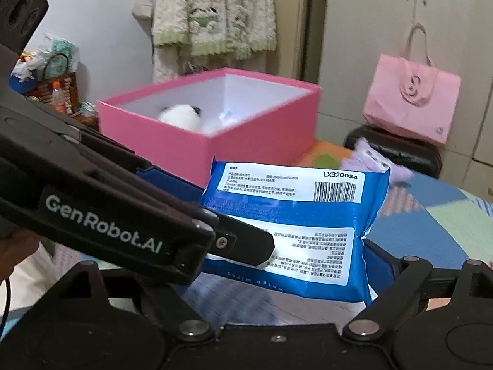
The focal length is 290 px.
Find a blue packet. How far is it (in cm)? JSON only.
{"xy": [318, 214], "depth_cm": 14.8}
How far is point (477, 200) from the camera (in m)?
0.41
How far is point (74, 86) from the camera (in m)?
0.97
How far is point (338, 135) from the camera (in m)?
1.21
